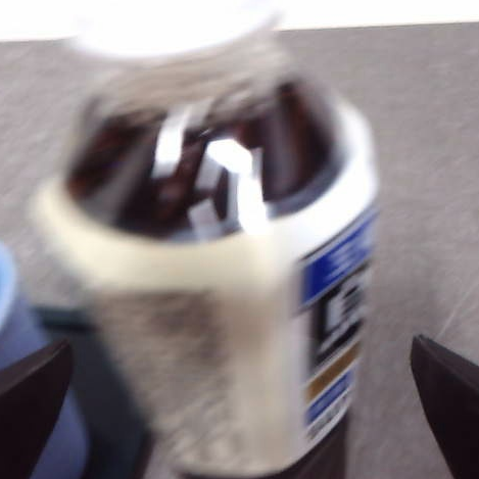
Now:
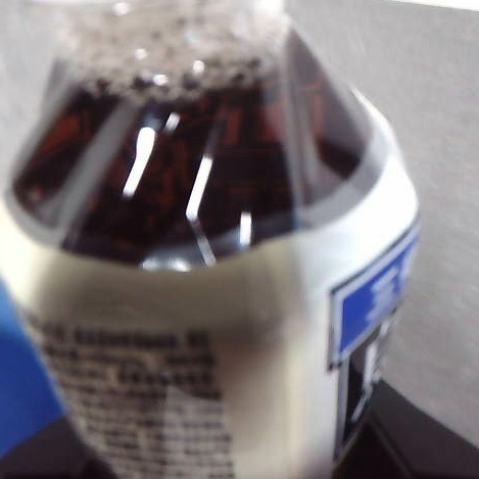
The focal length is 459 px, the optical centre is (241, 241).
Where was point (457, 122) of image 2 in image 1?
[378, 108]
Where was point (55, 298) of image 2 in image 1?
moved
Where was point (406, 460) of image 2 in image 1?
on the gripper
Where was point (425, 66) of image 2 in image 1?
[340, 72]
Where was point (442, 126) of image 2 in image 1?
[365, 113]
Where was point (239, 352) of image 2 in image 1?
moved
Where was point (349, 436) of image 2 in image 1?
on the gripper
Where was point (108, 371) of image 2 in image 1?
on the gripper
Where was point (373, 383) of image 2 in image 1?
on the gripper
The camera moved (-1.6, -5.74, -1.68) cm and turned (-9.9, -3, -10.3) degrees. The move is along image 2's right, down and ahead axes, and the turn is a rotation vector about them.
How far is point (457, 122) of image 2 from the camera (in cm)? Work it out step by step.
In image 1: (378, 108)
Lens distortion: small
Without the rotation = (378, 108) rotated by (9.9, 3, 10.3) degrees = (445, 46)
Parallax in y = 46 - 122 = -76 px
Pixels from centre = 46 - 241 = -195 px
Depth = (focal length · move down - pixels from centre · move ahead) / parallax = (459 · (-5.74) - (-195) · (-1.68)) / (-76) = (-2634.66 - 327.6) / (-76) = -2962.26 / (-76) = 39.0 cm
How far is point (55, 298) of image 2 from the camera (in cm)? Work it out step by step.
In image 1: it moved, so can't triangulate
Estimated depth ≈ 5.3 cm
